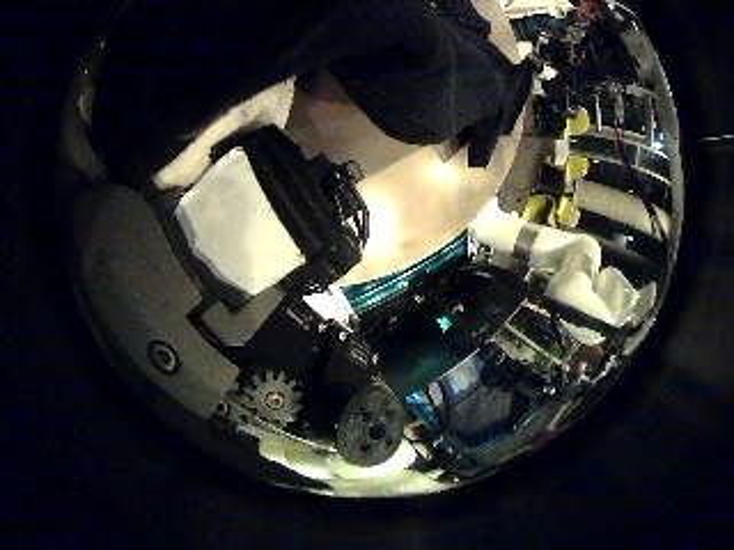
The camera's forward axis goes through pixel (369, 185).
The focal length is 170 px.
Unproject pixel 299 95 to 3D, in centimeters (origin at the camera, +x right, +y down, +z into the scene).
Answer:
(-7.3, -9.4, 16.1)

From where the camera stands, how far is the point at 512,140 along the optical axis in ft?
1.041

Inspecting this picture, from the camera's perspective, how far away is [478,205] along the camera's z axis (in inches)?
11.81

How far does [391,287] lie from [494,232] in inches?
10.61

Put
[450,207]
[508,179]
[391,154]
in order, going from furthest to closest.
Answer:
[508,179], [450,207], [391,154]

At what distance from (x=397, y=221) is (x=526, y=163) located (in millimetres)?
2539

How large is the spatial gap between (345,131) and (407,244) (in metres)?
0.181

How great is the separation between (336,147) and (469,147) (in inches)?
7.84

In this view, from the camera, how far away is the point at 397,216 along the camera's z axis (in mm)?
234

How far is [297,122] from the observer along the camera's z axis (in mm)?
166

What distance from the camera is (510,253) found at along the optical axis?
30.3cm

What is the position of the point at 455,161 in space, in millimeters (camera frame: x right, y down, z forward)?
(135, -38, 256)

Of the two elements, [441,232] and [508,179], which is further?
[508,179]

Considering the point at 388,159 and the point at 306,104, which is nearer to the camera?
the point at 306,104

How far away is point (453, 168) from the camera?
0.257 metres

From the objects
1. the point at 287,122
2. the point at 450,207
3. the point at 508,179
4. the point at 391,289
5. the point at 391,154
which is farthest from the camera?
the point at 508,179

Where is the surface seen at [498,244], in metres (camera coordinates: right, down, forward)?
(0.299, 0.136, 0.330)

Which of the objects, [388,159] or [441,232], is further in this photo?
[441,232]

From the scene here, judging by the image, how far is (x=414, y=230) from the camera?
0.820 feet

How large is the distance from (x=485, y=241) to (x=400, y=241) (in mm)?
278

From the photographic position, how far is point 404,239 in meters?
0.247

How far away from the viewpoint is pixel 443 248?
1.240ft

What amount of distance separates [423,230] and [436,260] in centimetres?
17.9
